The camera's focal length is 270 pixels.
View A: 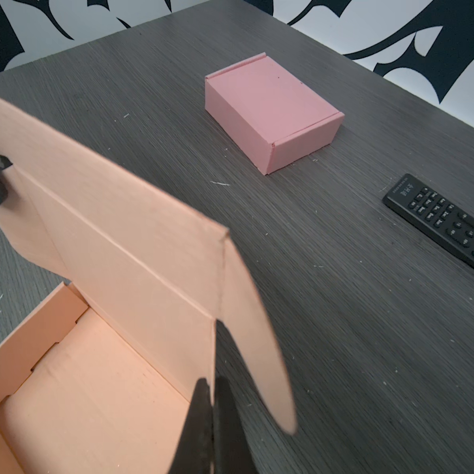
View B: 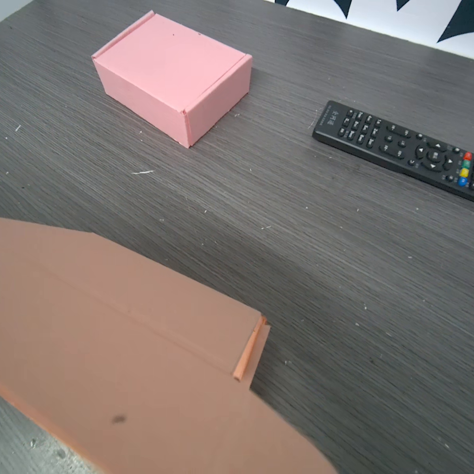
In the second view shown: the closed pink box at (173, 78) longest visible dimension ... 16.2 cm
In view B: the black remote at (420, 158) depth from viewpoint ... 23.6 cm
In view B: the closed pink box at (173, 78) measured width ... 11.1 cm
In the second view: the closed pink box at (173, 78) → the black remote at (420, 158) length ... 24.7 cm
